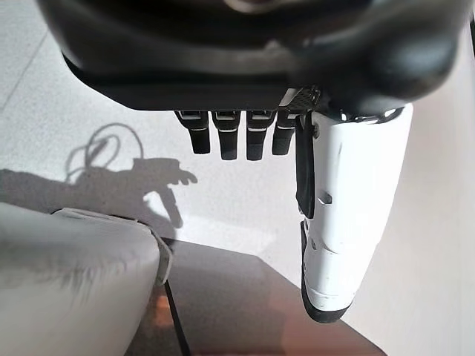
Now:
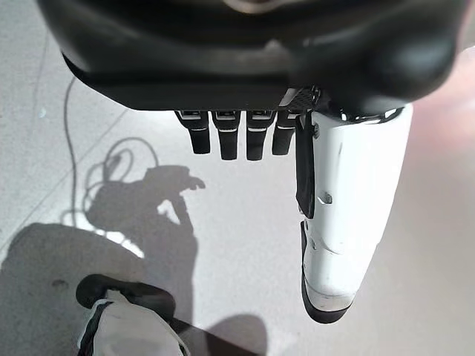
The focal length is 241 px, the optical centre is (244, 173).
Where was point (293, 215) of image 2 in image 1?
hidden
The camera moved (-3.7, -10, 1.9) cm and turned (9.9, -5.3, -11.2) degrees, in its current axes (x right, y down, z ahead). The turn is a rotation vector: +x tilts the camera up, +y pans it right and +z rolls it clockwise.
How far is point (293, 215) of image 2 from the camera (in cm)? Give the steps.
Same point in image 1: hidden, so can't triangulate
Depth by eye ≈ 65.6 cm
